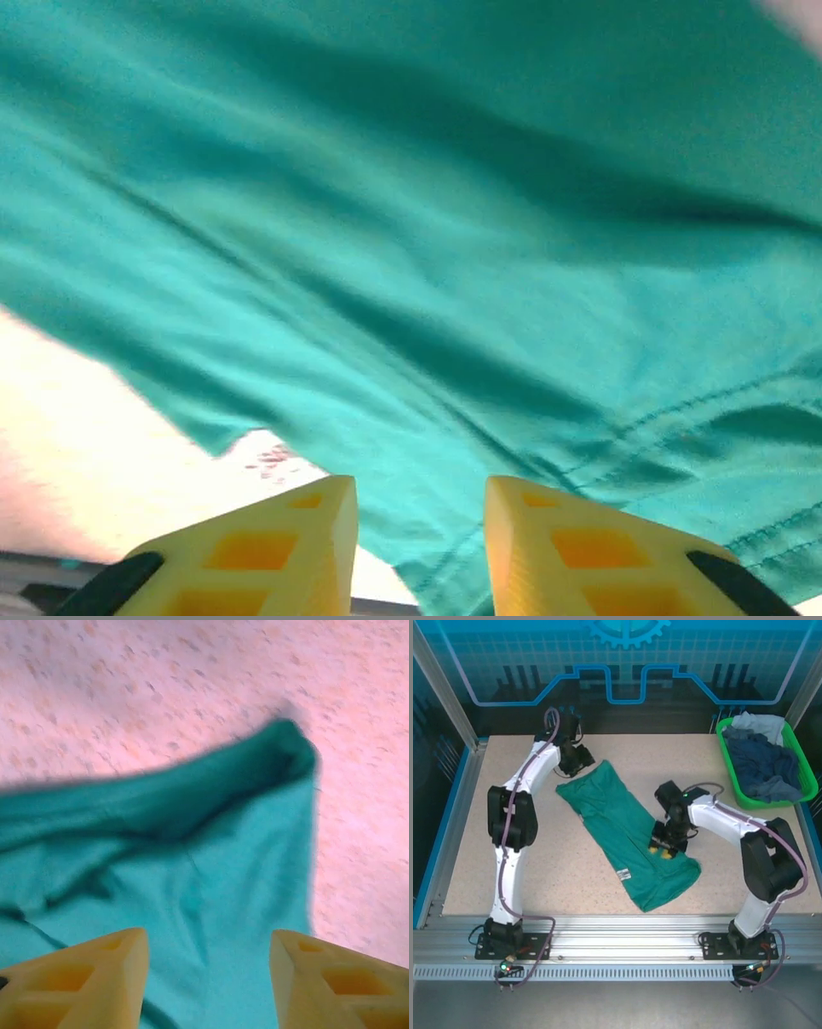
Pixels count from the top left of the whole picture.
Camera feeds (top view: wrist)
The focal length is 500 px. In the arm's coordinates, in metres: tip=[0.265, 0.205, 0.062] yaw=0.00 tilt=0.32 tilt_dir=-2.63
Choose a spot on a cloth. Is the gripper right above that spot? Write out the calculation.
Cloth: at (450, 193)
Where the gripper would land: (474, 327)
Gap right in the picture ≈ -0.008 m
Gap up in the picture ≈ 0.038 m
Picture right, in the arm's axes = (cos(yaw), sin(yaw)) = (cos(0.00), sin(0.00)) = (1.000, 0.000)
Picture up, in the arm's axes = (-sin(yaw), cos(yaw)) = (0.000, 1.000)
Move = gap right × picture right + gap up × picture up = -0.008 × (1.000, 0.000) + 0.038 × (0.000, 1.000) = (-0.008, 0.038) m
Target = tip + move = (0.265, 0.205) + (-0.008, 0.038) = (0.257, 0.243) m
Length of the move = √((-0.008)² + 0.038²) = 0.039 m
Lined up (within 0.02 m)? 0.039 ≥ 0.02, so no
